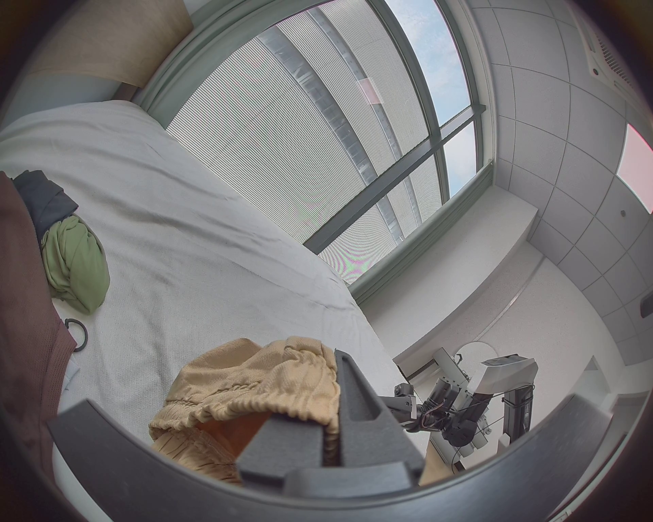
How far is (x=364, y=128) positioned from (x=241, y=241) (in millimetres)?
1223

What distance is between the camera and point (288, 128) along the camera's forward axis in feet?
3.091

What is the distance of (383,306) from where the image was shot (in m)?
2.078

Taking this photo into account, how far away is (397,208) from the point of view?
1642 millimetres

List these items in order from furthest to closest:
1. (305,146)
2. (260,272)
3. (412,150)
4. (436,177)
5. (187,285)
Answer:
(436,177) → (412,150) → (305,146) → (260,272) → (187,285)

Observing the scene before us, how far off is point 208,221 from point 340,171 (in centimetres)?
110.6

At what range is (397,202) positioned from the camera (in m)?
1.600

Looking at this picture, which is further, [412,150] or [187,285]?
[412,150]

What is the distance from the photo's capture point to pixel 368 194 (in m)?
1.444

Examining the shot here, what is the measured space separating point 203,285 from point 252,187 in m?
0.975

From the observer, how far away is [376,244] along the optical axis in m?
1.826

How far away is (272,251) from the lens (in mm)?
755

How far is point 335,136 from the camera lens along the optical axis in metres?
1.090

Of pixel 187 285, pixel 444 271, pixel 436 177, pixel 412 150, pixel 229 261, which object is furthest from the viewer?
pixel 444 271

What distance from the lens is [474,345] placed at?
1.823 m

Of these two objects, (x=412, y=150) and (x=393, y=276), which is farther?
(x=393, y=276)

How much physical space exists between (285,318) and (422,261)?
6.827 ft

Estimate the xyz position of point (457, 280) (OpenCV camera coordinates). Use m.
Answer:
(1.514, 0.222, 1.744)

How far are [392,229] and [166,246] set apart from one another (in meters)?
1.860

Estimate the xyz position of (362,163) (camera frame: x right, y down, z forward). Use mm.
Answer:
(296, -794, 1318)

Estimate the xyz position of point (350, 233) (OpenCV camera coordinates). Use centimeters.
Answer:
(22.5, -25.4, 159.4)

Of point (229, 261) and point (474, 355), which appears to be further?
point (474, 355)

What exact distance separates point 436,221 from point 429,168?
60.4 cm
